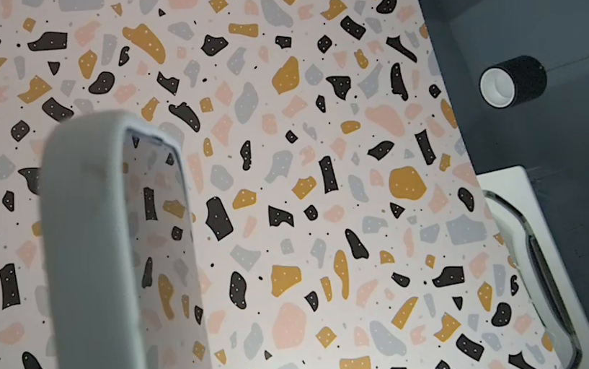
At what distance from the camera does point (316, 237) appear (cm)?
79.8 centimeters, roughly.
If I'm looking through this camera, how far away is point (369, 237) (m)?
0.838 meters.
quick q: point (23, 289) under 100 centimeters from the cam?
yes
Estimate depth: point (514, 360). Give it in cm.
I'd say 91.1 centimeters.
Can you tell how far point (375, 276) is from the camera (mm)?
It's about 834 millimeters away.
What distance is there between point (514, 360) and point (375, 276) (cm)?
They're about 25.0 centimeters apart.
